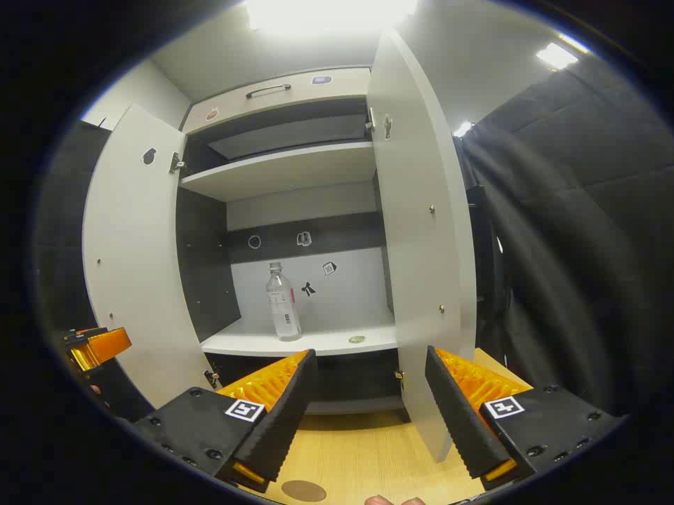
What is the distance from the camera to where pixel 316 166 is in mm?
465

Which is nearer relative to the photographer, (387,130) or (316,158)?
(387,130)

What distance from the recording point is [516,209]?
0.72 meters

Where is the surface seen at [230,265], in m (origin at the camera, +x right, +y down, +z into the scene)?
(-0.352, 0.045, 0.674)

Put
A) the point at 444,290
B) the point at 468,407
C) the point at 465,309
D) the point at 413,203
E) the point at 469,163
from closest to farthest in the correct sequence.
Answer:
the point at 468,407
the point at 465,309
the point at 444,290
the point at 413,203
the point at 469,163

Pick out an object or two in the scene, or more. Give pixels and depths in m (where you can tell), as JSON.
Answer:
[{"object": "brown round coaster", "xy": [302, 491]}, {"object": "clear plastic bottle", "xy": [283, 304]}, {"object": "small round disc", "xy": [357, 339], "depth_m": 0.425}]

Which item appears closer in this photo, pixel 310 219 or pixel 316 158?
pixel 316 158

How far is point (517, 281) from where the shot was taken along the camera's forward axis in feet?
2.39

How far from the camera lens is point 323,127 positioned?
1.677 feet

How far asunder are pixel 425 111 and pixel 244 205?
640 millimetres

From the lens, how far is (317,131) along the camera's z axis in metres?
0.53

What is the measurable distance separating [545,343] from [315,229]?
1.00 m

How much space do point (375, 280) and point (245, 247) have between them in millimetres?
423

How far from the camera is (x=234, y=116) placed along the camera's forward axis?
0.39 meters

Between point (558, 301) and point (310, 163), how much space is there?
36.89 inches

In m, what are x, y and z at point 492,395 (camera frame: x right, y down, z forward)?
(0.067, 0.075, 0.062)

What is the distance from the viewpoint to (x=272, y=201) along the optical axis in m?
0.66

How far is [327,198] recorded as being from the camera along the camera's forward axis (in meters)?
0.65
